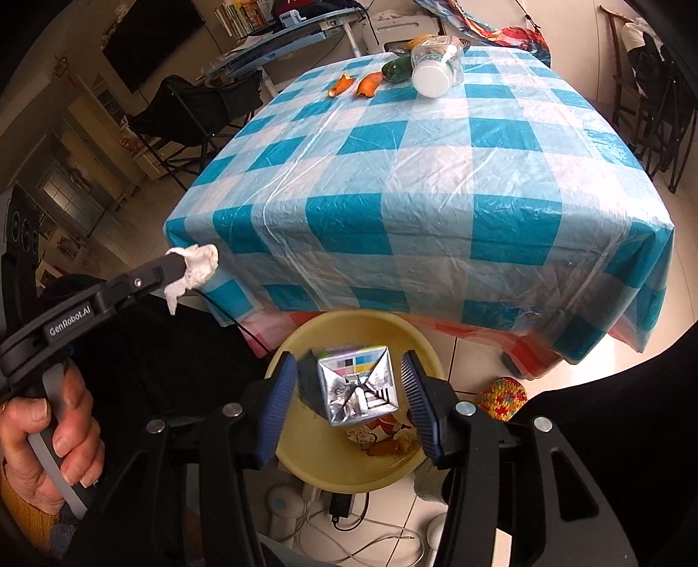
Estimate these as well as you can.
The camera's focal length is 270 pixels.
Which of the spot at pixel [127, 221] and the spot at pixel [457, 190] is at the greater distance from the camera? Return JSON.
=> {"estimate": "spot at pixel [127, 221]"}
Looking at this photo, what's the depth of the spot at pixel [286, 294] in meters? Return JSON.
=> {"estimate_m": 0.296}
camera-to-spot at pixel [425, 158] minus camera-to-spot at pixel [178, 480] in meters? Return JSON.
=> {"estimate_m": 0.111}
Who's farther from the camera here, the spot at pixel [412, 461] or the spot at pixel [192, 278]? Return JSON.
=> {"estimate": "spot at pixel [412, 461]"}
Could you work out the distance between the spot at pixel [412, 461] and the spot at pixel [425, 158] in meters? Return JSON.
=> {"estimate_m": 0.256}
